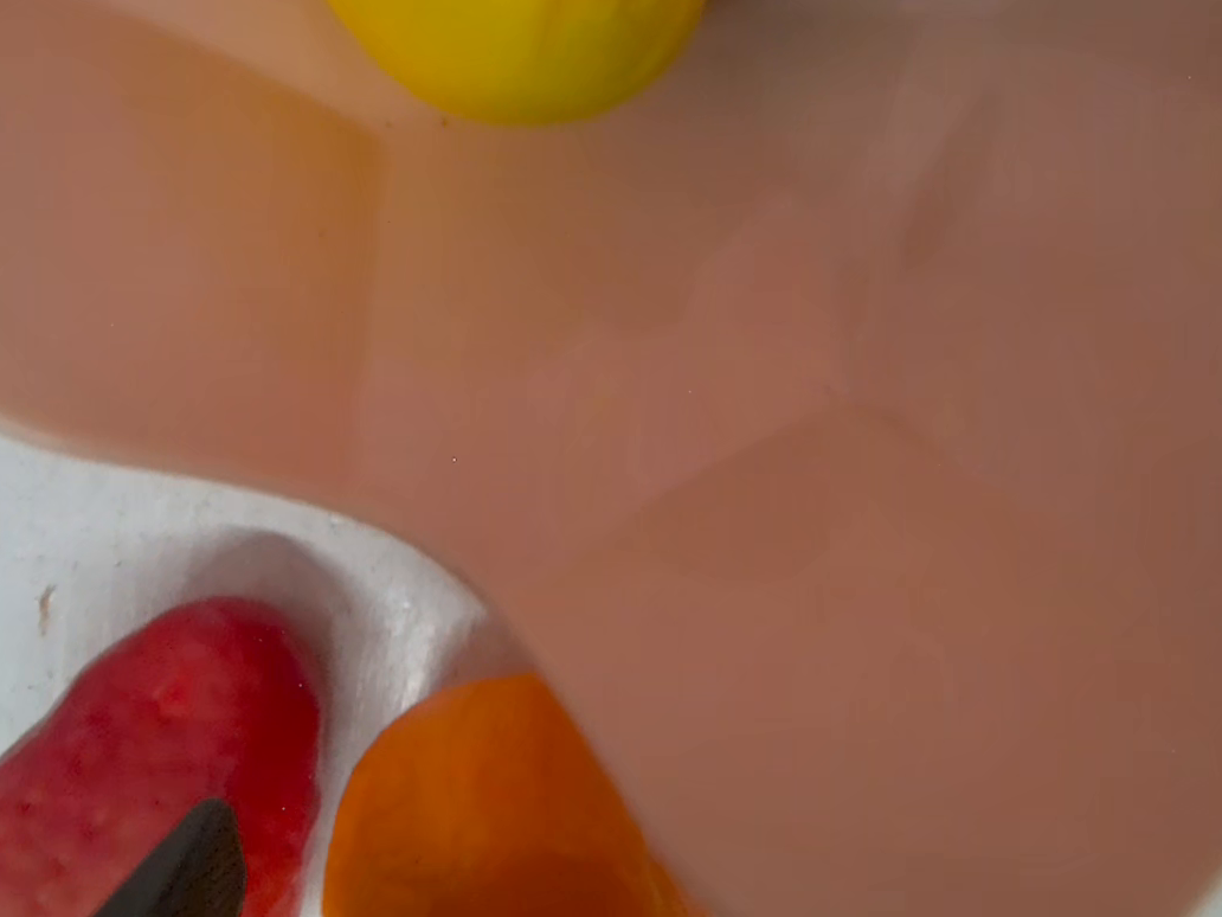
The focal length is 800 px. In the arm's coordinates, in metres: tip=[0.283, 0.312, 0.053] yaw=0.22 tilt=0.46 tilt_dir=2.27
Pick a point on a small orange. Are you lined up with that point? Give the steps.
Small orange: pixel (508, 859)
Where the gripper would land: (524, 813)
Offset right in the image ~ -0.002 m
Offset up in the image ~ -0.005 m
Image right, in the arm's axes = (cos(yaw), sin(yaw)) = (cos(0.22), sin(0.22)) = (0.976, 0.218)
Image up, in the arm's axes = (-sin(yaw), cos(yaw)) = (-0.218, 0.976)
Move = offset right * image right + offset up * image up = -0.002 * (0.976, 0.218) + (-0.005) * (-0.218, 0.976) = (-0.001, -0.005) m
Target = tip + move = (0.283, 0.312) + (-0.001, -0.005) = (0.282, 0.307) m
Distance to move = sqrt((-0.001)**2 + (-0.005)**2) = 0.005 m
Lined up (within 0.02 m)? 0.005 < 0.02, so yes
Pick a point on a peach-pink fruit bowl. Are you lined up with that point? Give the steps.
Peach-pink fruit bowl: pixel (905, 415)
Where the gripper would land: (524, 813)
Offset right in the image ~ 0.044 m
Offset up in the image ~ 0.047 m
Image right, in the arm's axes = (cos(yaw), sin(yaw)) = (cos(0.22), sin(0.22)) = (0.976, 0.218)
Image up, in the arm's axes = (-sin(yaw), cos(yaw)) = (-0.218, 0.976)
Move = offset right * image right + offset up * image up = 0.044 * (0.976, 0.218) + 0.047 * (-0.218, 0.976) = (0.033, 0.055) m
Target = tip + move = (0.283, 0.312) + (0.033, 0.055) = (0.316, 0.367) m
Distance to move = sqrt(0.033**2 + 0.055**2) = 0.064 m
Lined up (within 0.02 m)? 0.064 >= 0.02, so no
